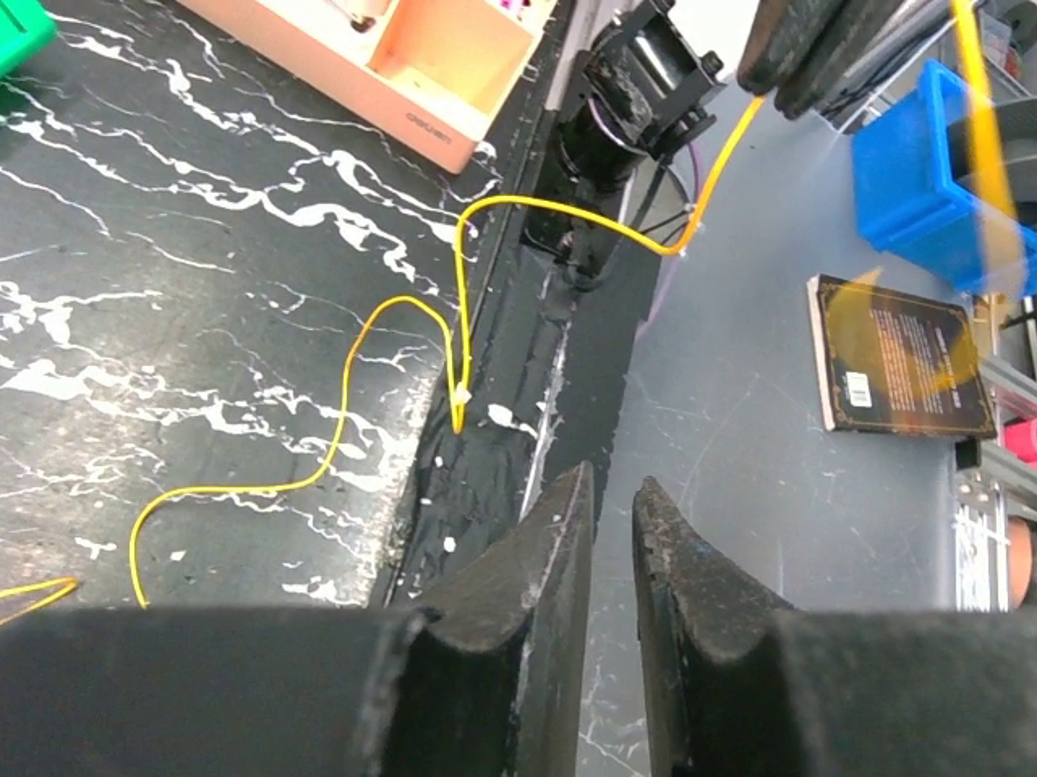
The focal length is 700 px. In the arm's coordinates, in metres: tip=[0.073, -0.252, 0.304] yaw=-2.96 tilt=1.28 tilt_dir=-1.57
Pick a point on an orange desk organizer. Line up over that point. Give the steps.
Orange desk organizer: pixel (423, 72)
Where the gripper would land: (334, 581)
Error right in the picture ≈ 0.009 m
Error up in the picture ≈ 0.352 m
Picture right, in the arm's axes = (cos(yaw), sin(yaw)) = (cos(-2.96), sin(-2.96)) = (-0.984, -0.181)
Picture up, in the arm's axes = (-sin(yaw), cos(yaw)) = (0.181, -0.984)
Move = error right · picture right + error up · picture up = 0.009 · (-0.984, -0.181) + 0.352 · (0.181, -0.984) = (0.055, -0.348) m
Goal = tip + move = (0.073, -0.252) + (0.055, -0.348) = (0.128, -0.600) m
Distance to move = √(0.055² + (-0.348)²) = 0.352 m
Already lined up (within 0.02 m)? 0.352 ≥ 0.02, so no
